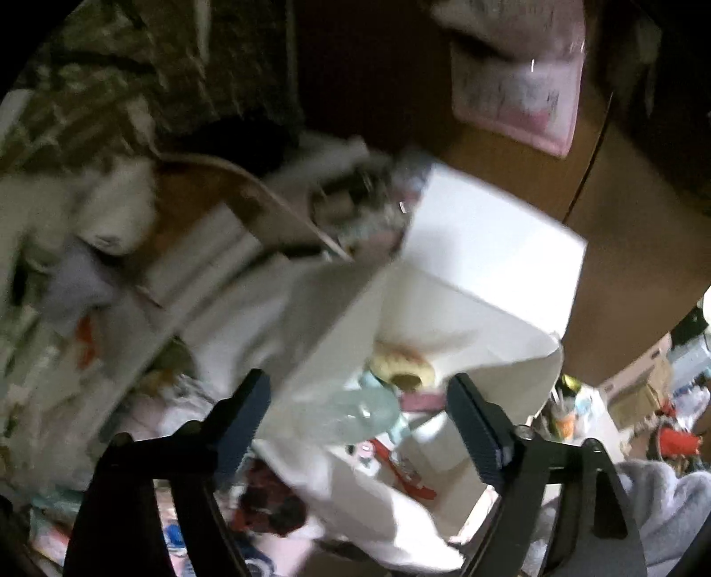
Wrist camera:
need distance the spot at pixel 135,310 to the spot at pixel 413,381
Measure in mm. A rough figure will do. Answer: ~319 mm
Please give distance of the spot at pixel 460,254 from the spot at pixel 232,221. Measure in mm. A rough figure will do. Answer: ~227 mm
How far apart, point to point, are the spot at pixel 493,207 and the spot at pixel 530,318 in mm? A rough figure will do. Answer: ~86 mm
